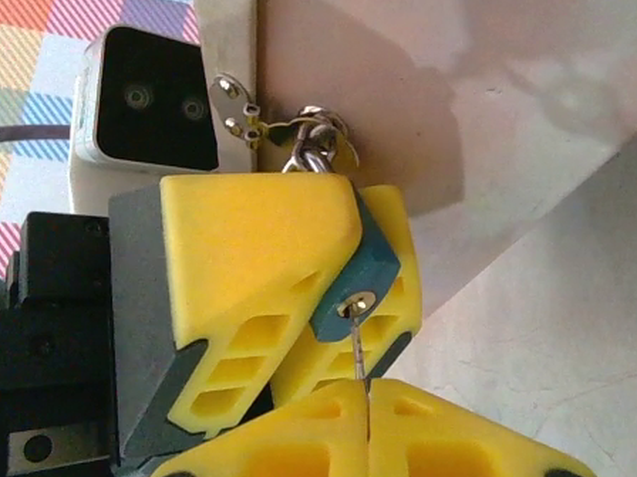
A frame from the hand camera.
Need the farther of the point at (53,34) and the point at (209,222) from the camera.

Comparing the point at (209,222) and the point at (53,34), the more distant object is the point at (53,34).

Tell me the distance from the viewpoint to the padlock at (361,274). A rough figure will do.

The range from the camera to the padlock at (361,274) is 0.10 metres.

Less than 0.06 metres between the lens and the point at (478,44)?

no

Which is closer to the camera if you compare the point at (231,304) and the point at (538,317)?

Checking the point at (231,304) against the point at (538,317), the one with less depth is the point at (231,304).

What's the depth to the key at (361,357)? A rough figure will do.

The distance between the lens and the key at (361,357) is 0.12 metres.

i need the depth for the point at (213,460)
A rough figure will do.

From the lens, the point at (213,460) is about 0.07 metres away.

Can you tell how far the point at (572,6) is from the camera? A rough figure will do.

The point at (572,6) lies at roughly 0.07 metres from the camera.

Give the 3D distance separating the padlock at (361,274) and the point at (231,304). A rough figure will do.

Measured point to point, the padlock at (361,274) and the point at (231,304) are 0.02 metres apart.

